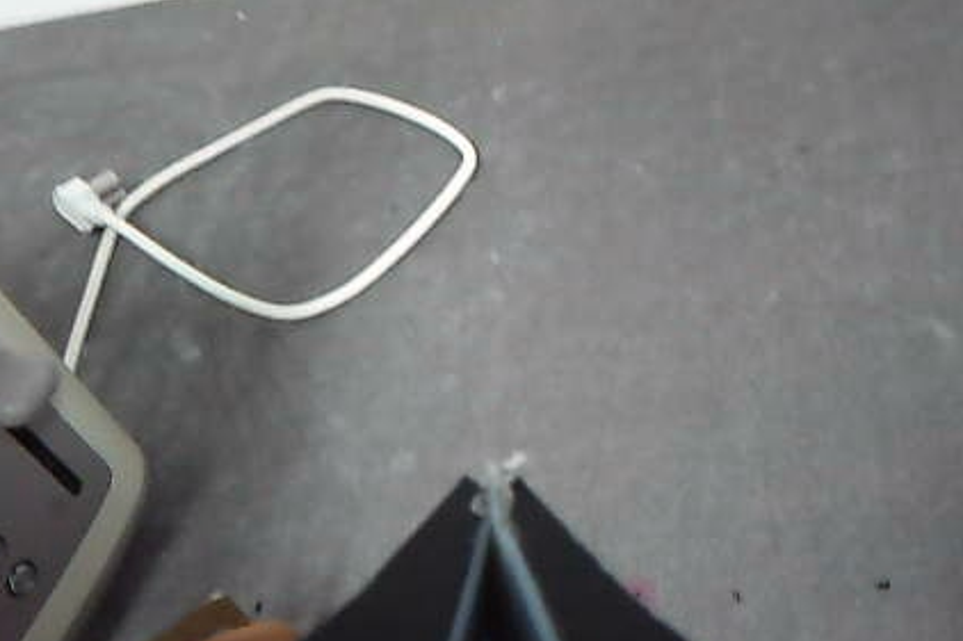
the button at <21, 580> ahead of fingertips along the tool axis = 20.4 cm
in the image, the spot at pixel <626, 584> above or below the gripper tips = below
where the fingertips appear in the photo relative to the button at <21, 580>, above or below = above
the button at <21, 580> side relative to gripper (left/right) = left
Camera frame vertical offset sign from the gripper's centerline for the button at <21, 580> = down
